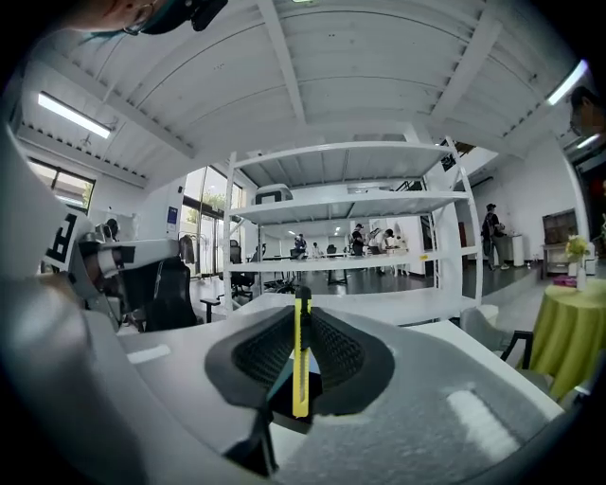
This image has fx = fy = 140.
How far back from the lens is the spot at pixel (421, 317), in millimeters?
673 millimeters
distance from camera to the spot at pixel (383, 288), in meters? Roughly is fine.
2.46 meters
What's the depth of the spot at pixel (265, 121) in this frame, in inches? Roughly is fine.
62 inches
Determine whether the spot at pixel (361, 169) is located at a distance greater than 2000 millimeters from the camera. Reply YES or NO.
NO
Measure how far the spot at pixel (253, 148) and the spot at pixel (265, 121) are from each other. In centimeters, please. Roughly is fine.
40 centimeters
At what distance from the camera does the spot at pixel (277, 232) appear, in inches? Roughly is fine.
264 inches
